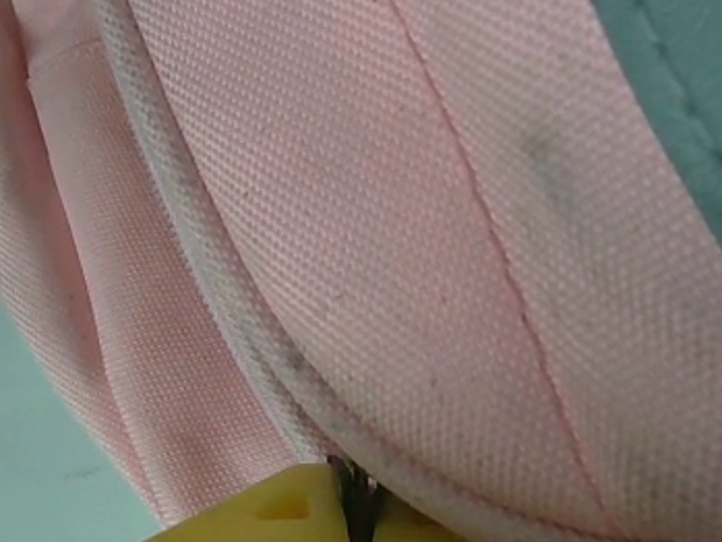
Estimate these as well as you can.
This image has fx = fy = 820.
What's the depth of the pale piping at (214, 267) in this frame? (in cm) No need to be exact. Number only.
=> 8
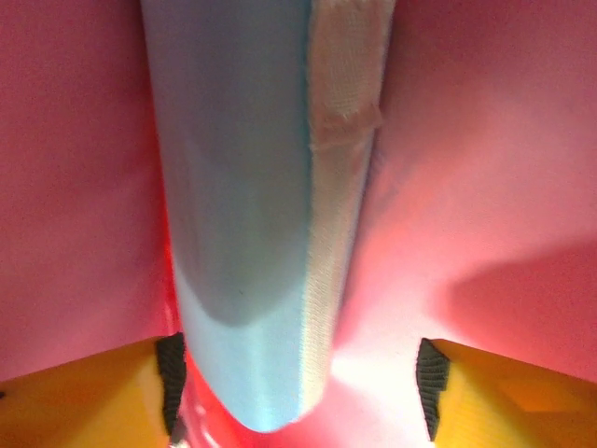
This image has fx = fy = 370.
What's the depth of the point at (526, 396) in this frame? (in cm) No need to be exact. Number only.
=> 7
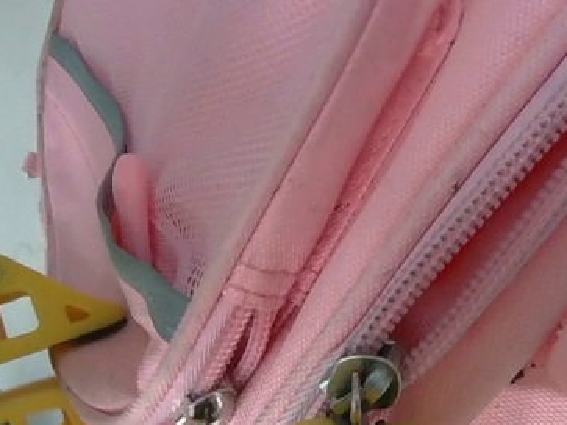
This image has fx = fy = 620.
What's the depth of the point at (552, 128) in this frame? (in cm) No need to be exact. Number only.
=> 10
